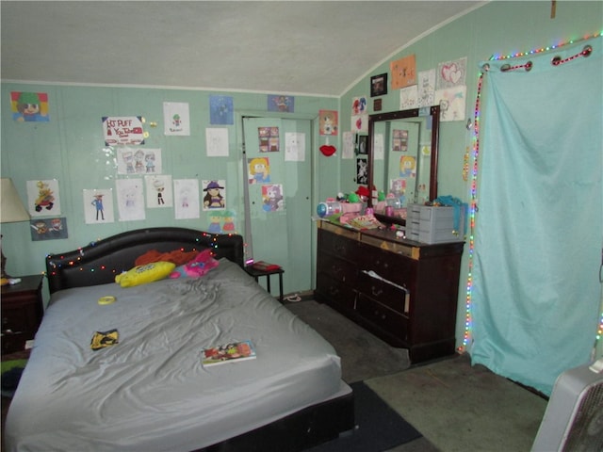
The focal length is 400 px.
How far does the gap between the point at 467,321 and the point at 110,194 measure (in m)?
3.37

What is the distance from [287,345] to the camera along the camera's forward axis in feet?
7.38

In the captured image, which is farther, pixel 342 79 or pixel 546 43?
pixel 342 79

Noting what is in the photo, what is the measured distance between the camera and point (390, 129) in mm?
3850

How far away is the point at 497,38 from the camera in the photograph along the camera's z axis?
281 centimetres

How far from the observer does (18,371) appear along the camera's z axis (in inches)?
93.5

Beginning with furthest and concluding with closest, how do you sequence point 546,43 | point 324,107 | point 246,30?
point 324,107 > point 246,30 > point 546,43

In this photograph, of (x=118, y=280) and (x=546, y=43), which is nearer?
(x=546, y=43)

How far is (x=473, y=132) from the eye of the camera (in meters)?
3.04

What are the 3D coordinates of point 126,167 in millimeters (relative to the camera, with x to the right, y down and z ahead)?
(-1678, -565, 3875)

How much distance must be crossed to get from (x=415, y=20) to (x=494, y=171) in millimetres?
1340

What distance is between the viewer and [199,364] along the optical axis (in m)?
2.06

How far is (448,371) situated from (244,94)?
10.6 ft

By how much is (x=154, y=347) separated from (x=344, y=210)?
2388 millimetres

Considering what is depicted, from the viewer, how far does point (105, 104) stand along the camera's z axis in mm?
3746

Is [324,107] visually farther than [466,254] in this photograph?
Yes

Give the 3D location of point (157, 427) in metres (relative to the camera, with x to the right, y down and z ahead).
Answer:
(-0.61, 0.86, 1.73)

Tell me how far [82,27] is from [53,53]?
1.66ft

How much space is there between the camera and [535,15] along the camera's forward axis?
2.55 m

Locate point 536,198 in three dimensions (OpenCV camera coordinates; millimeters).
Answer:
(1522, -180, 2613)

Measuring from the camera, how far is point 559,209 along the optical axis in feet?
8.16

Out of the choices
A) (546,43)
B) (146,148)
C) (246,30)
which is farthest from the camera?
(146,148)

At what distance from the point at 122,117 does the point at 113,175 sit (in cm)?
56
